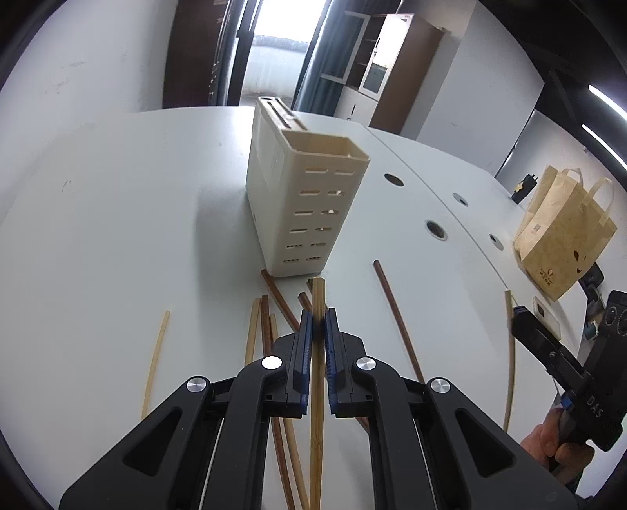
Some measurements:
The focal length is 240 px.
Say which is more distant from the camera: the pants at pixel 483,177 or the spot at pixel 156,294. can't see any pants
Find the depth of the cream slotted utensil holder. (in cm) 18.9
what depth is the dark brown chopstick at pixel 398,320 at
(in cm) 24.9
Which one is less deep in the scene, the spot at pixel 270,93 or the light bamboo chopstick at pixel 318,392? light bamboo chopstick at pixel 318,392
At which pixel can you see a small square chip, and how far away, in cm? not in frame
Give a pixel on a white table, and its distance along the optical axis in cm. 118,220, 23.2 cm
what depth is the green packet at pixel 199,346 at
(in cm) not in view
